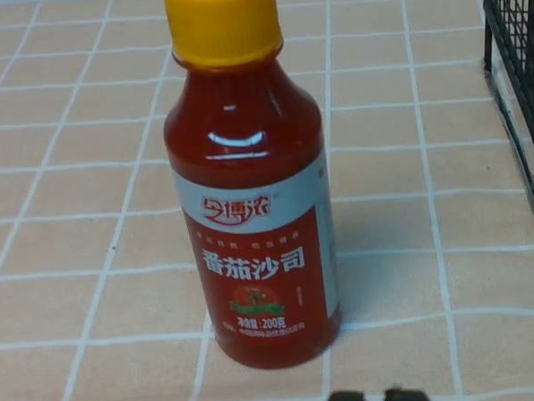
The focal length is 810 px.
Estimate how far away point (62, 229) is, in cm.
38.0
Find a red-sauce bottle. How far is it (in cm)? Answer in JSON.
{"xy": [254, 186], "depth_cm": 25.2}
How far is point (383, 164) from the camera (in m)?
0.407
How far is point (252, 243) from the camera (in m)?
0.267
